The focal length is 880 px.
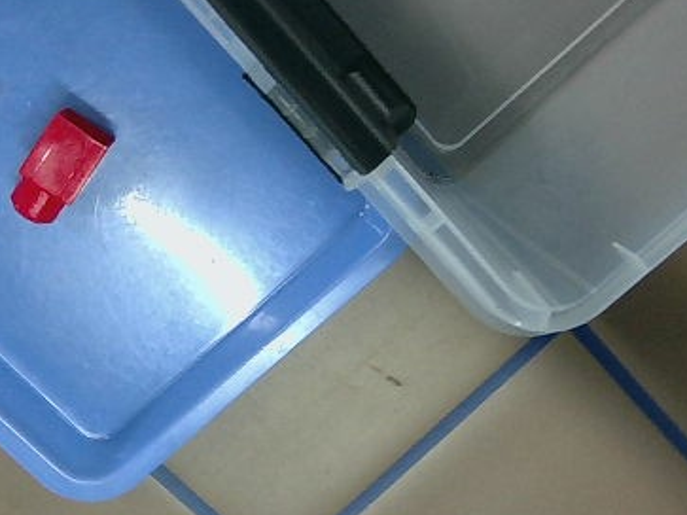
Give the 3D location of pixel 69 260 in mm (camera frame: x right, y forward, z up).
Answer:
(-152, 478, -2)

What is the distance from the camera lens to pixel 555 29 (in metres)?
0.484

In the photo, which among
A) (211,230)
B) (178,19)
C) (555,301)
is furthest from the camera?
(211,230)

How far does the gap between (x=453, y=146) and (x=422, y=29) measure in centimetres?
6.7

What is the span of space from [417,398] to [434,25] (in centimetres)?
21.9

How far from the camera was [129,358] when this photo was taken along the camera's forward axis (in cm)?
49.9

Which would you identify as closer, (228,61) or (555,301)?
(555,301)

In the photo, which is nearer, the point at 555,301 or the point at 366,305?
the point at 555,301

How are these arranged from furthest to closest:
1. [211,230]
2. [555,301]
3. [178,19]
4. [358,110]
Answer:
[211,230]
[178,19]
[555,301]
[358,110]

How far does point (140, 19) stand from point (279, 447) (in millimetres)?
260

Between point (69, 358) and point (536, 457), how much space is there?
29.0 cm

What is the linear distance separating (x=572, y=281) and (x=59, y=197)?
25.5 cm

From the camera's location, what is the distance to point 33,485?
1.679 feet

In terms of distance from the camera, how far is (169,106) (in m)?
0.464

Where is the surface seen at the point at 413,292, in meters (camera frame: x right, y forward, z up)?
(0.040, 0.514, -0.020)

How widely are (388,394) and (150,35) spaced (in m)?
0.249

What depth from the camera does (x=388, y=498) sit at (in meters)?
0.550

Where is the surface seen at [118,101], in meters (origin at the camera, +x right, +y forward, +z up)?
(-0.120, 0.459, 0.083)

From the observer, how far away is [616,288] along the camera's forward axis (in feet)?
1.113

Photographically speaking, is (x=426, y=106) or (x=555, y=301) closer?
(x=555, y=301)

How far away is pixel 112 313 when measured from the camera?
19.29 inches

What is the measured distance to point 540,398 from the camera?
0.546 meters

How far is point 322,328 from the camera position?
0.512 metres
